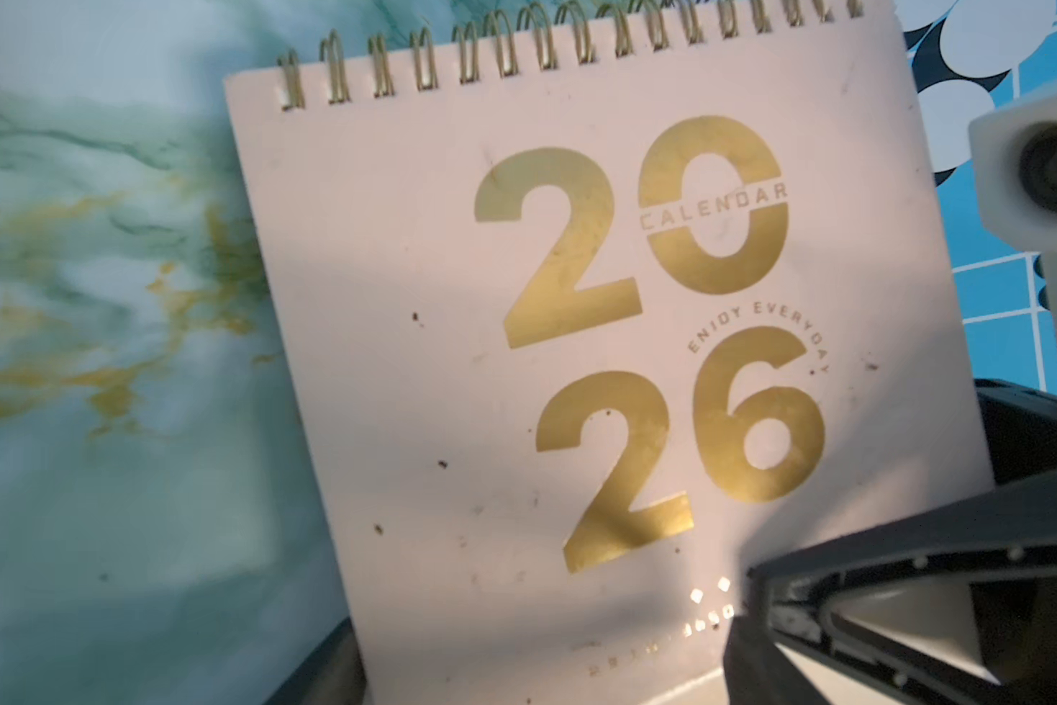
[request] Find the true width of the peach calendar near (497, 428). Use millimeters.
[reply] 146
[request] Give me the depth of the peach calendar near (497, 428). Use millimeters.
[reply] 96
